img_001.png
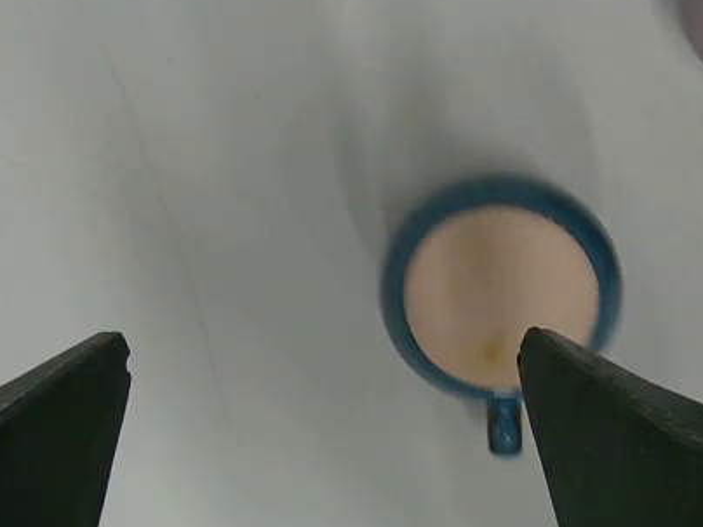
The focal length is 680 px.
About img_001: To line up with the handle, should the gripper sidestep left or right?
Right
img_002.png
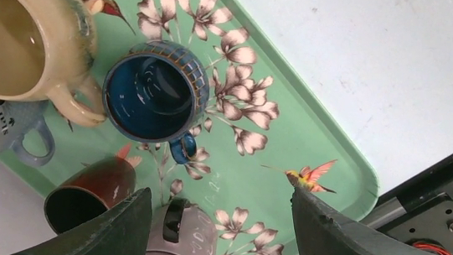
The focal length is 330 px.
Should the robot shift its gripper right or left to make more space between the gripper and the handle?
Right
